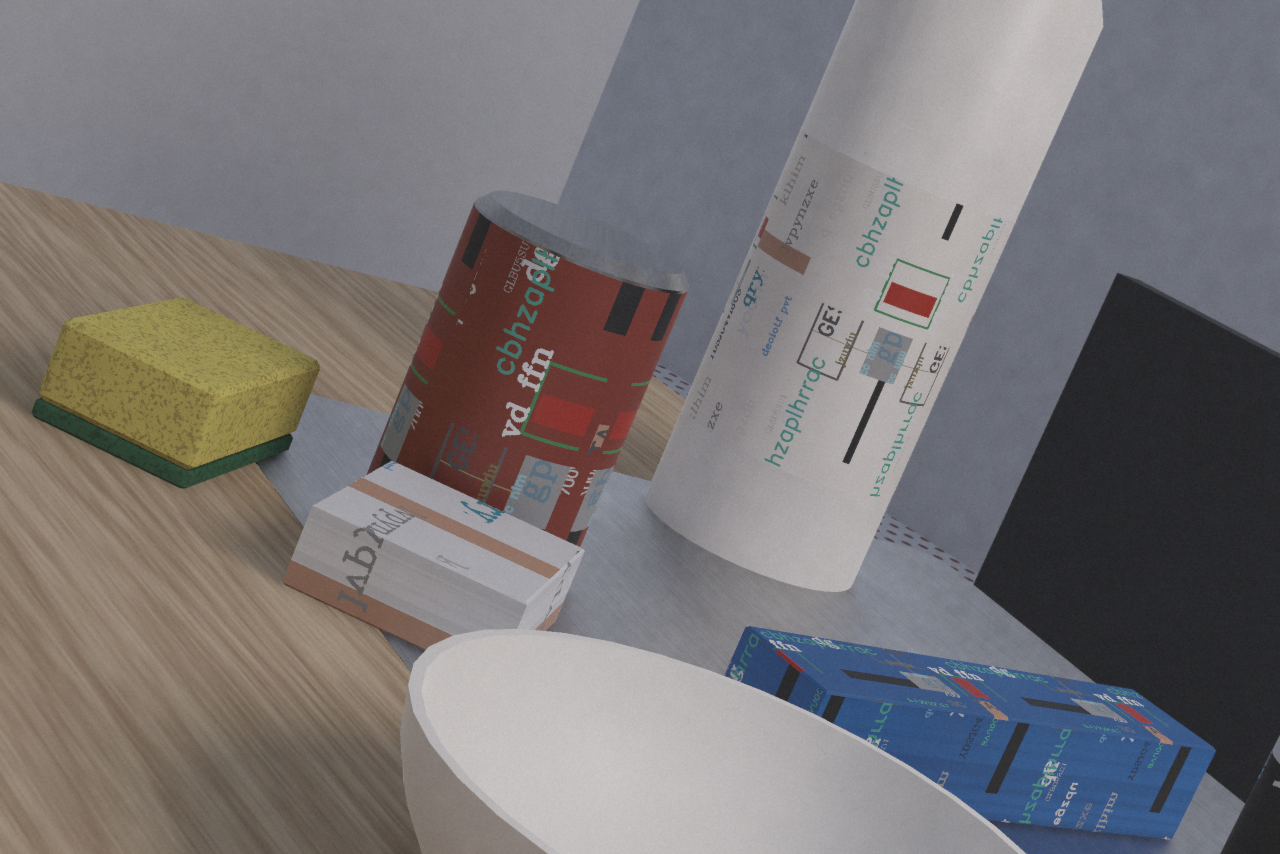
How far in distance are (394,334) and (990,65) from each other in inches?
11.90

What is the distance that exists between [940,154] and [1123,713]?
0.702ft

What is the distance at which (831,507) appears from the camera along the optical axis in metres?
0.900

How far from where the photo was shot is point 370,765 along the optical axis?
593mm

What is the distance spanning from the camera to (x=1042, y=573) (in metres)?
1.421

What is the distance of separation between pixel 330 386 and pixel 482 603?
0.837ft

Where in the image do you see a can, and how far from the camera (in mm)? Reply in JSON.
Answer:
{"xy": [534, 361], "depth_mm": 747}

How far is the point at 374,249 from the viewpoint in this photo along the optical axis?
122.4 centimetres

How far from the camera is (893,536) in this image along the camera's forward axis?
507.9 centimetres

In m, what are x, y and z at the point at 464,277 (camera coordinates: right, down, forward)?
(-0.055, -0.047, 0.758)

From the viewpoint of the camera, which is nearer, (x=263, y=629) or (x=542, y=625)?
(x=263, y=629)

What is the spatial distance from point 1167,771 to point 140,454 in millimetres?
339

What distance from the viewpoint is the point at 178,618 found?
633 mm

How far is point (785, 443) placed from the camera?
0.891 metres

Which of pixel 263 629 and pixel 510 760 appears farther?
pixel 263 629

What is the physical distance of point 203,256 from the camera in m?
1.030

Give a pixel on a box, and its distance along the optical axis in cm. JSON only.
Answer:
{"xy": [429, 560], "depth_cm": 67.8}

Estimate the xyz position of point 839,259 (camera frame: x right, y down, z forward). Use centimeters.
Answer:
(7.2, -6.1, 87.8)

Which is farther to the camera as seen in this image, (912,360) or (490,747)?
(912,360)
